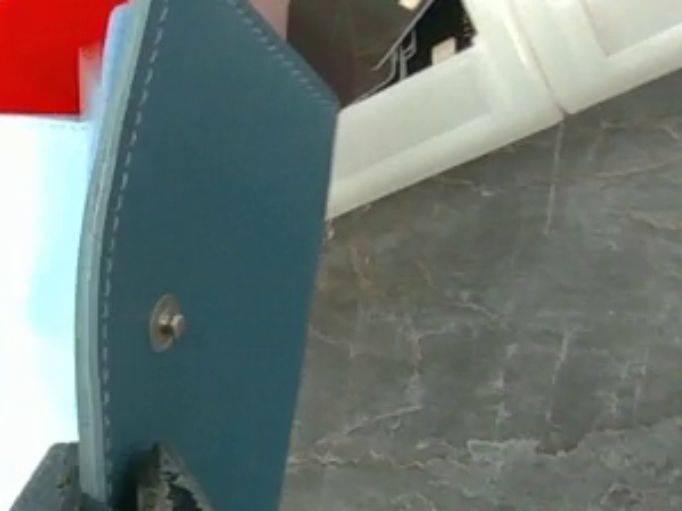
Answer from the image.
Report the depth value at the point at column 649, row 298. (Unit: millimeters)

Somewhere near 274 mm.

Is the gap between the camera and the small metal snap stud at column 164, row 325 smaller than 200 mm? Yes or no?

yes

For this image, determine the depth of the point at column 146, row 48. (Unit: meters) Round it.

0.13 m from the camera.

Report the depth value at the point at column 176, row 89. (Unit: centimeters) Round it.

Somewhere near 13 cm.

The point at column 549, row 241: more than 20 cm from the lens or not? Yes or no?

yes

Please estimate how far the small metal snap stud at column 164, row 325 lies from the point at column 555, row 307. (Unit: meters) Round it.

Close to 0.17 m.

